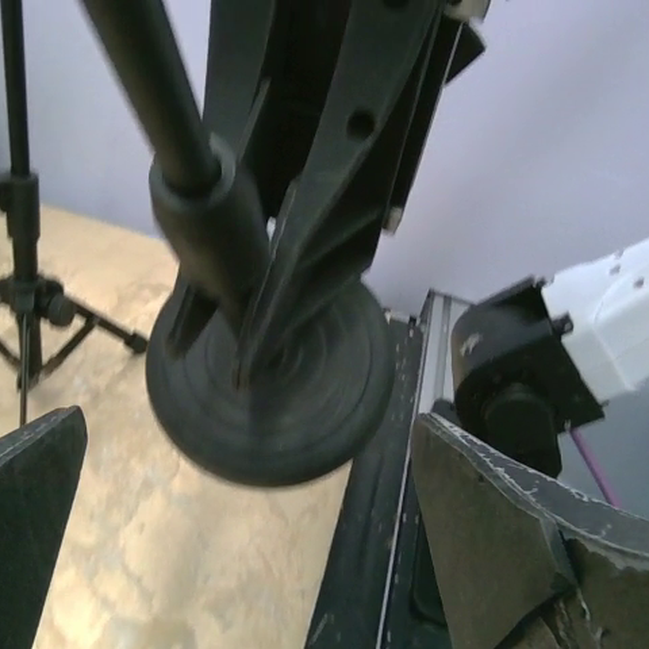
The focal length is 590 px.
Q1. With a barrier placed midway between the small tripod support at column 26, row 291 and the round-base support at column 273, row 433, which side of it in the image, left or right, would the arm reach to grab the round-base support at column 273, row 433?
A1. Right.

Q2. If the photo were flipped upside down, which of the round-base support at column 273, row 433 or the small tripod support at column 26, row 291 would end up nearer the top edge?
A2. The round-base support.

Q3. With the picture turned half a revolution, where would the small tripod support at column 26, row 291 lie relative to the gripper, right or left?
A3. Right.

